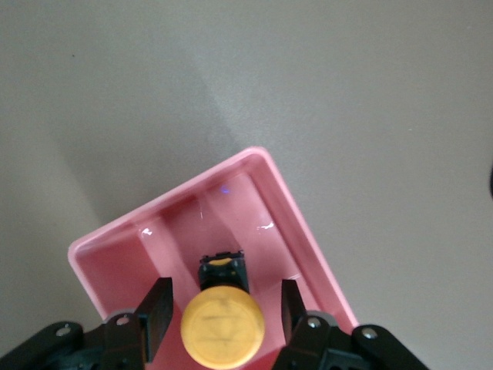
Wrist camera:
Input: the pink box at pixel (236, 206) less than 1 inch from the end effector fingertips
Output: no
Input: Do you know how far the fingertips are from the yellow button, in inches? Roughly is fine.
Output: approximately 1 inch
